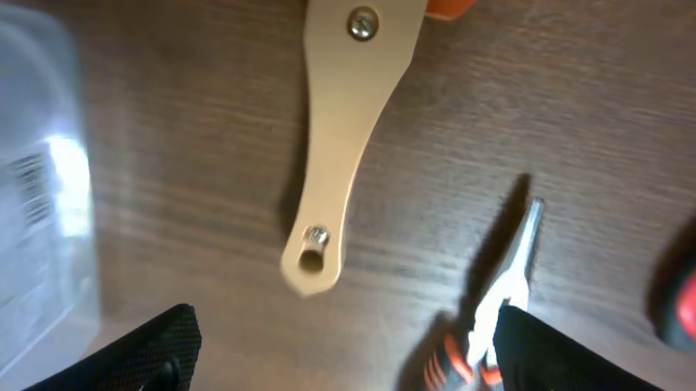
Q: Is the spot at (x=308, y=265) more than 20 cm from where the picture was taken?
A: no
Q: Which one is closer up, the orange-bladed scraper at (x=346, y=130) or the spot at (x=86, y=316)? Use a full sentence.
A: Looking at the orange-bladed scraper at (x=346, y=130) and the spot at (x=86, y=316), what sits nearer the lens is the orange-bladed scraper at (x=346, y=130).
Q: Let me know the depth of the spot at (x=684, y=227). Measure in centimeters. Use a full sentence.
A: The camera is separated from the spot at (x=684, y=227) by 13.6 cm.
Q: What depth does the camera see the spot at (x=355, y=235) at? Measure in centimeters. Use a full sentence.
A: The camera's distance to the spot at (x=355, y=235) comes out to 15.5 cm.
Q: Distance between the spot at (x=308, y=265) and the spot at (x=355, y=235) please
Measure in centimeters. Use a full sentence.
A: From the spot at (x=308, y=265) to the spot at (x=355, y=235) it is 2.4 cm.
